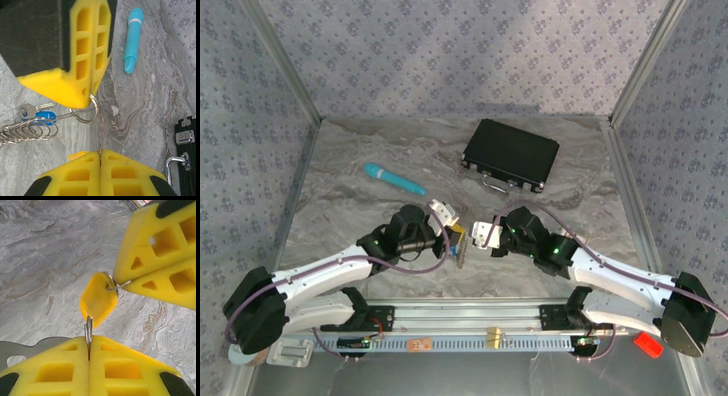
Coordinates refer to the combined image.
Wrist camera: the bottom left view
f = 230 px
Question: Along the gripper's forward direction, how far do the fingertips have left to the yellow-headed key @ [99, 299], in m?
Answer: 0.030 metres

